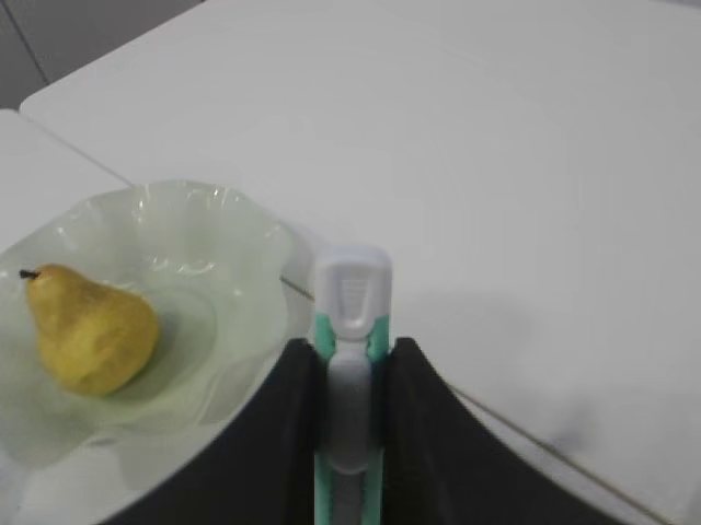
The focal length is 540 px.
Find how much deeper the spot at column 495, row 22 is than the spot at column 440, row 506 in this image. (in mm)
601 millimetres.
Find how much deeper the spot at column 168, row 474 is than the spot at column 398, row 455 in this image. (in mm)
224 millimetres.
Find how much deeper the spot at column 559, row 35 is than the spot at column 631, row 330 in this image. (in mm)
268 millimetres.
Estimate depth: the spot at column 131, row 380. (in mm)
I'd estimate 364 millimetres.
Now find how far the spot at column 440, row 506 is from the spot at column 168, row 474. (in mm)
305 millimetres or so.
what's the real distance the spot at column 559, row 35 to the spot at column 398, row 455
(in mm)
Close to 638 millimetres.
